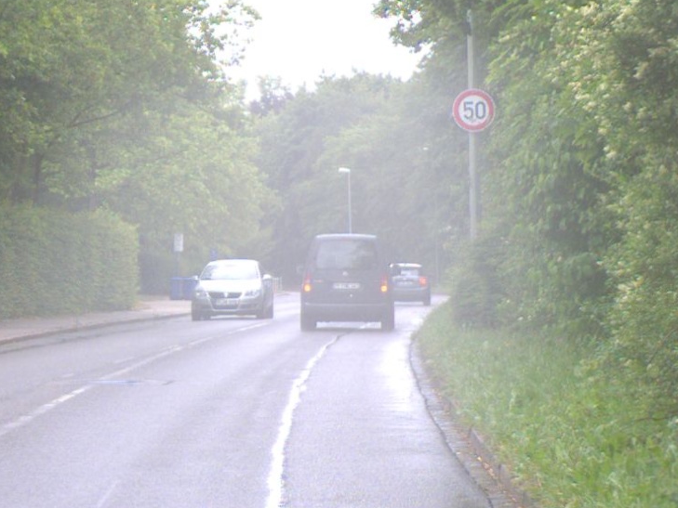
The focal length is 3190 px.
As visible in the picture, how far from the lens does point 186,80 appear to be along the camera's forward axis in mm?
77758

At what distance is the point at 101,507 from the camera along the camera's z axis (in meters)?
17.8

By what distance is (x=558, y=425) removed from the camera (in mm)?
20958

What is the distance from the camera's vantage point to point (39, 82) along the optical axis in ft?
207

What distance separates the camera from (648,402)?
2048 centimetres

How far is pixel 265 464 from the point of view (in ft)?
68.5
